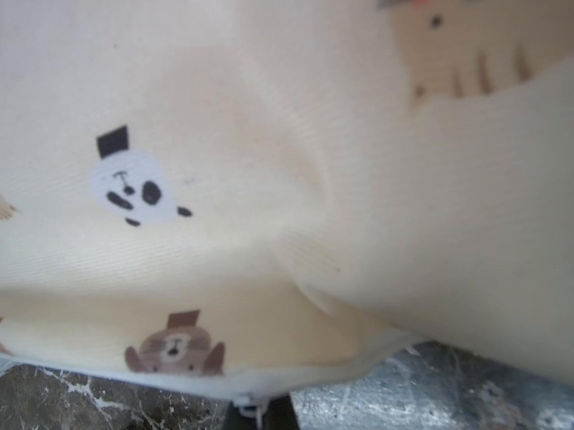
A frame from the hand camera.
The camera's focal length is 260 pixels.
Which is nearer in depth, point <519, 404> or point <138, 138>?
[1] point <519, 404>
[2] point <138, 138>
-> 2
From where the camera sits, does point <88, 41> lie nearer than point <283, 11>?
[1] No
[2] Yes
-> 1
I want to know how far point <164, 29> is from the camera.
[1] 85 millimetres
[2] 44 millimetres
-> 1
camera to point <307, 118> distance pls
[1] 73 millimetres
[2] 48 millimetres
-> 1
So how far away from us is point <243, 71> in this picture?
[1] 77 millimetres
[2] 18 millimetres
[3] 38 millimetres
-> 1
